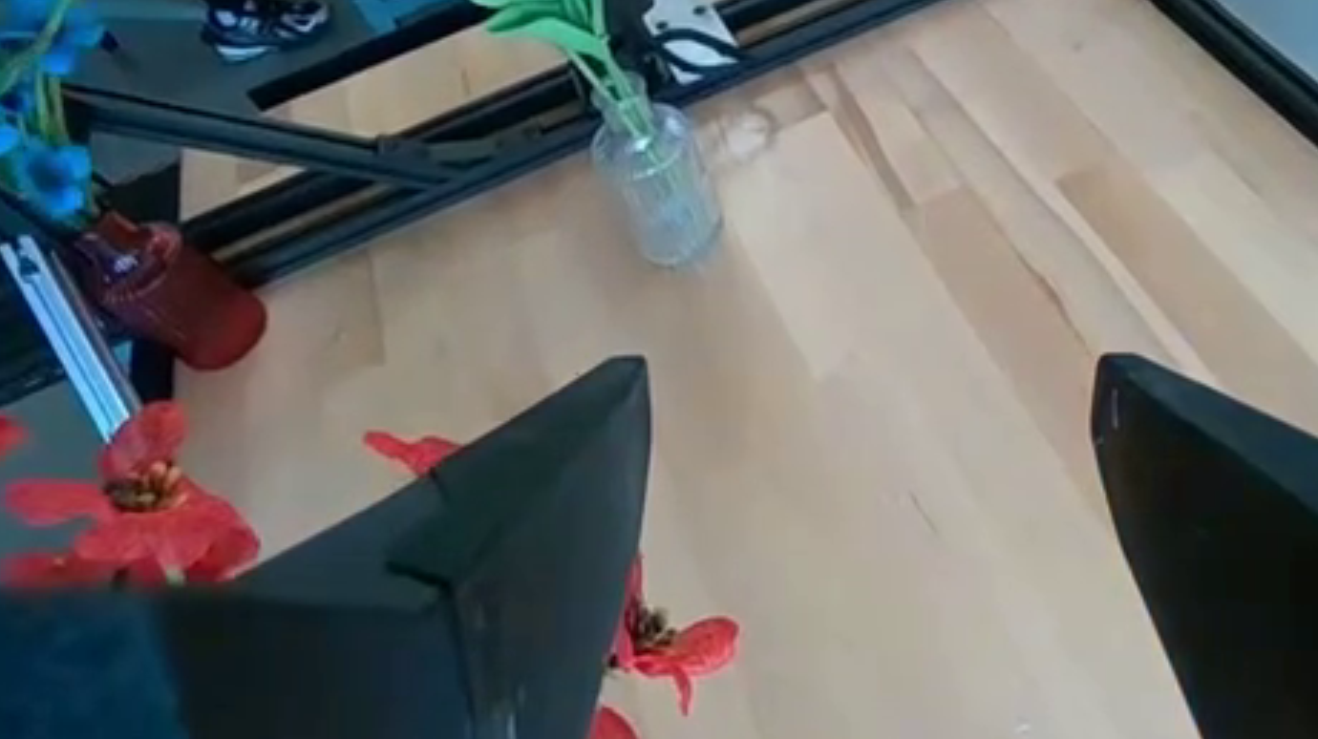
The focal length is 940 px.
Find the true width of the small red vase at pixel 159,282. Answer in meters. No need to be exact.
0.06 meters.

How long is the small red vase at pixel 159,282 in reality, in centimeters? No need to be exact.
12 centimeters.

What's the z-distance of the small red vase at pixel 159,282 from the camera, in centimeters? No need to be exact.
56 centimeters.

